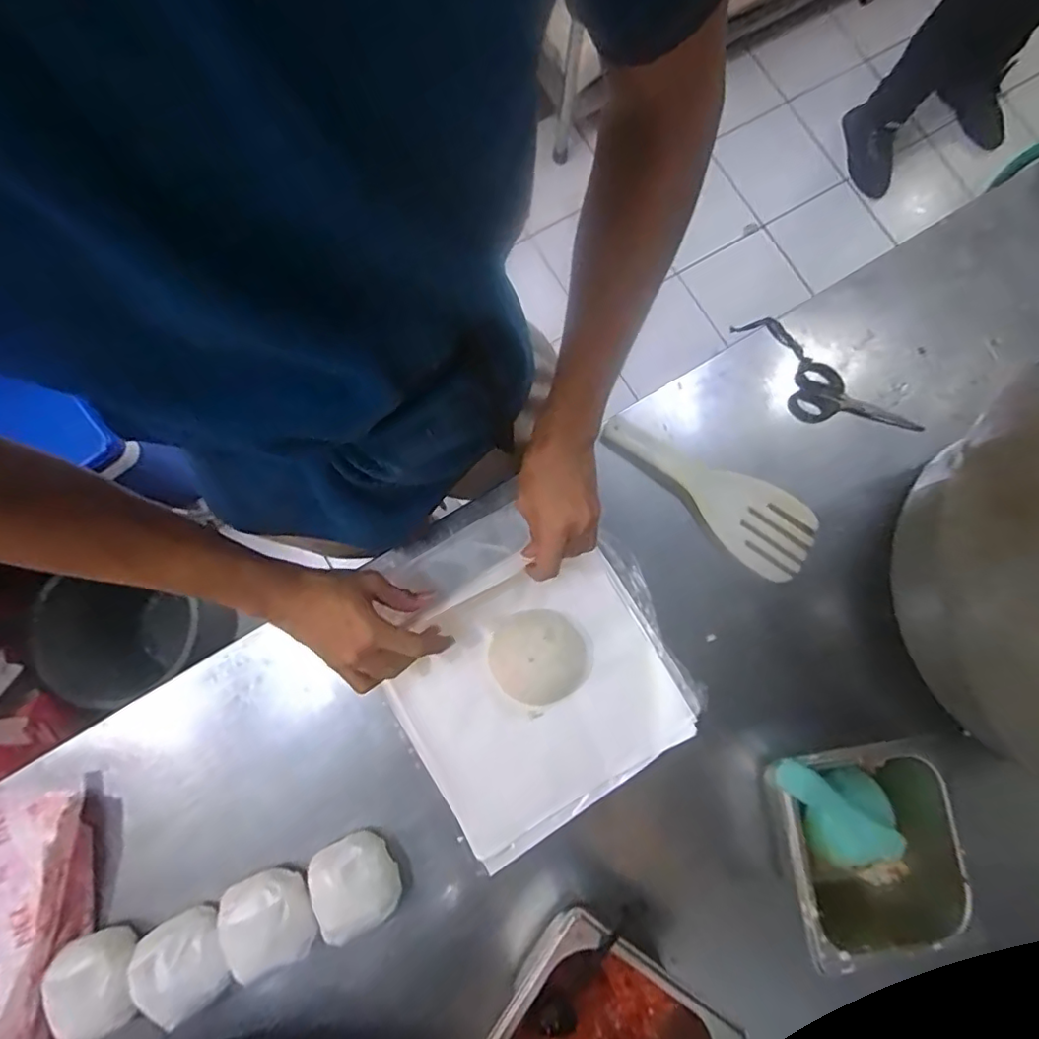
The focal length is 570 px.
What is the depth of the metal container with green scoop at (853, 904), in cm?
53.5
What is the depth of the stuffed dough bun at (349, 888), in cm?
53.0
